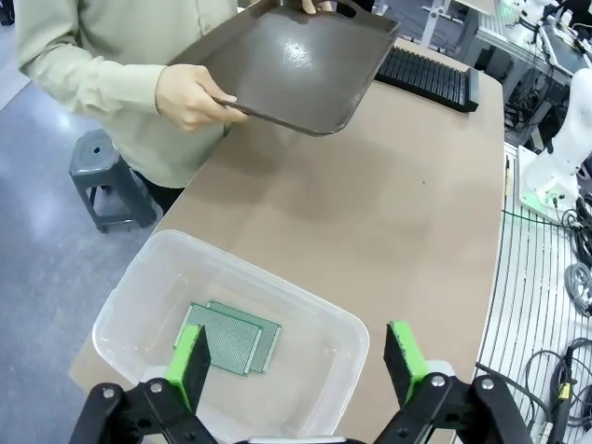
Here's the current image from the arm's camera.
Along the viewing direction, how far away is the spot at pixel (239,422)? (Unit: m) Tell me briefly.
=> The spot at pixel (239,422) has a depth from the camera of 0.414 meters.
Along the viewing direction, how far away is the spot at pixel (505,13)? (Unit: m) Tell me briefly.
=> The spot at pixel (505,13) has a depth from the camera of 1.628 meters.
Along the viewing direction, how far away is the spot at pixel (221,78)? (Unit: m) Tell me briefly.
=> The spot at pixel (221,78) has a depth from the camera of 0.462 meters.
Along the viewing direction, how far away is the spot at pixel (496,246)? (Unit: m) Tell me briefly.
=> The spot at pixel (496,246) has a depth from the camera of 0.583 meters.
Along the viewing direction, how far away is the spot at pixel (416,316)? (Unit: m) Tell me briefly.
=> The spot at pixel (416,316) has a depth from the camera of 0.507 meters.
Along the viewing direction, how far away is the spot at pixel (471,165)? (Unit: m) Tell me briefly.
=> The spot at pixel (471,165) has a depth from the camera of 0.683 meters.
